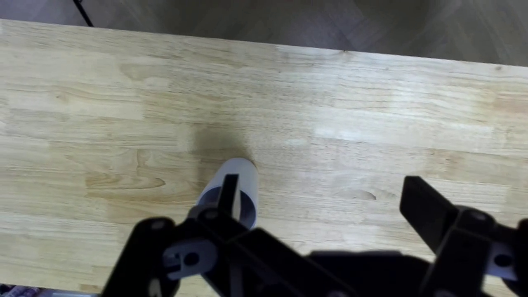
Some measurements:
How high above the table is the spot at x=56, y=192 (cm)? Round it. 0
